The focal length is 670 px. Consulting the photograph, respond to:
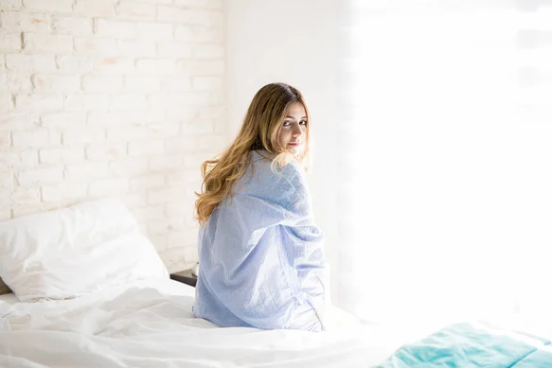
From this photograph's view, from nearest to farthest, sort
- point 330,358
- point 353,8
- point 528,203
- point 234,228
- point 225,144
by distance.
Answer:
1. point 330,358
2. point 234,228
3. point 528,203
4. point 353,8
5. point 225,144

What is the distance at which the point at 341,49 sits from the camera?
3172mm

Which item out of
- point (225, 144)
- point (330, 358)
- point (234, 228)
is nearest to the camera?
point (330, 358)

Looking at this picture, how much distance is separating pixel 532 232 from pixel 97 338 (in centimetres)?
169

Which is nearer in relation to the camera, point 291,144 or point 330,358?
point 330,358

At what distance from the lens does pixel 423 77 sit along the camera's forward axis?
9.45 feet

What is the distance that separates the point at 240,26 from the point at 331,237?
1242mm

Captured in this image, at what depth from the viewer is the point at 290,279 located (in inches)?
85.5

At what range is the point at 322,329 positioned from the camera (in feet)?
7.20

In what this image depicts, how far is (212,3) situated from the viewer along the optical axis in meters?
3.57

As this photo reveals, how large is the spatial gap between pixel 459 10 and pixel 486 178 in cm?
69

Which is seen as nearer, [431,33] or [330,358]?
[330,358]

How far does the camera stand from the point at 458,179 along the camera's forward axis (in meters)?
2.81

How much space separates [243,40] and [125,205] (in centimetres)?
111

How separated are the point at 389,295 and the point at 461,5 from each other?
4.40 feet

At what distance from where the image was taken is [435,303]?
297cm

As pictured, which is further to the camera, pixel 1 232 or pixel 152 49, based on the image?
pixel 152 49

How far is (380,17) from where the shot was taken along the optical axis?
300cm

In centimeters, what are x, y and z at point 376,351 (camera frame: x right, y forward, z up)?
(28, 183, -46)

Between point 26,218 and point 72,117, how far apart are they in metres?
0.50

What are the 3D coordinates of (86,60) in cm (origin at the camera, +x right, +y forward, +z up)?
(-86, 301, 56)

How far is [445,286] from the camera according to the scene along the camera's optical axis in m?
2.92

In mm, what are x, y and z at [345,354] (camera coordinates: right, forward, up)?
(188, 1812, -464)
